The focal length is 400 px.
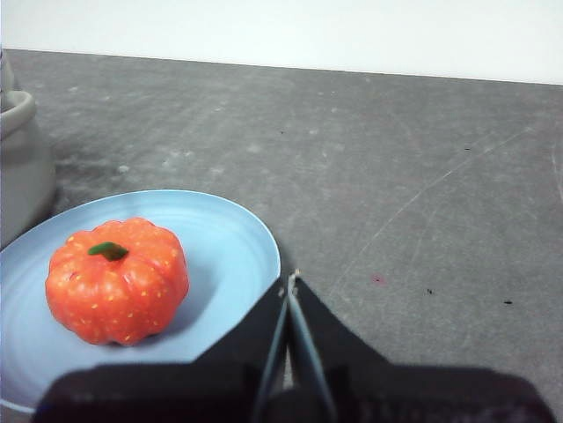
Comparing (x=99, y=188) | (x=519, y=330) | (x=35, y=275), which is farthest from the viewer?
(x=99, y=188)

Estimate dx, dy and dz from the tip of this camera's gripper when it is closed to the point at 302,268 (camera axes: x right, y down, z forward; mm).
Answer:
(11, 19, 172)

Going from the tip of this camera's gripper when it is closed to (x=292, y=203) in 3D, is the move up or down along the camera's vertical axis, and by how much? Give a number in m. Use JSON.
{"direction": "up", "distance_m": 0.033}

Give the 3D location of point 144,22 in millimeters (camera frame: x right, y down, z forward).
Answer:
(-278, -362, 769)

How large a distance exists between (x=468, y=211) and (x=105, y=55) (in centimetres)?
77.1

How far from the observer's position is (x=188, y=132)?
50.6cm

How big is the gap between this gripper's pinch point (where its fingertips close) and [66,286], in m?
0.148

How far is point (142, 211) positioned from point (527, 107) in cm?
54.7

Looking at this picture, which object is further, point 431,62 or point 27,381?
point 431,62

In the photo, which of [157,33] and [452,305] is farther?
[157,33]

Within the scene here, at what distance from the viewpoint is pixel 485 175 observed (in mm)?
415

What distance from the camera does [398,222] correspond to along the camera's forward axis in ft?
1.155

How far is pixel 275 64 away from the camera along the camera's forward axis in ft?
2.482

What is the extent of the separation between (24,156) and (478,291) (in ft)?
1.112

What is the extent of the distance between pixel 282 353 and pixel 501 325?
210 millimetres

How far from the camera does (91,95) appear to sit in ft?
2.021

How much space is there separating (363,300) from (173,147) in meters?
0.304

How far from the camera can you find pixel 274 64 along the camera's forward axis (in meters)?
0.757

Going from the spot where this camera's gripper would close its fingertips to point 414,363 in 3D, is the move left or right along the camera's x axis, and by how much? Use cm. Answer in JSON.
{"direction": "right", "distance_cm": 7.6}

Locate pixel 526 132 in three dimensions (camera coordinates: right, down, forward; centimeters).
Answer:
(29.9, -9.8, 50.2)

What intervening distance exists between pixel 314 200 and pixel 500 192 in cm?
18.3

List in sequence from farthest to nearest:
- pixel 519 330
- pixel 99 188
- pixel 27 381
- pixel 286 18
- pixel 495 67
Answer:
pixel 286 18, pixel 495 67, pixel 99 188, pixel 519 330, pixel 27 381

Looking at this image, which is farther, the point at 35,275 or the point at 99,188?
the point at 99,188

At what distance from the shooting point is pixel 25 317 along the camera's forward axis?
0.261 metres

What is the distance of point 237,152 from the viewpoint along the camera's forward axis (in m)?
0.462

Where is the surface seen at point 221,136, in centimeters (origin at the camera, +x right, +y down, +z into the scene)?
(-8.5, -9.3, 49.9)

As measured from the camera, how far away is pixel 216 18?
735 mm
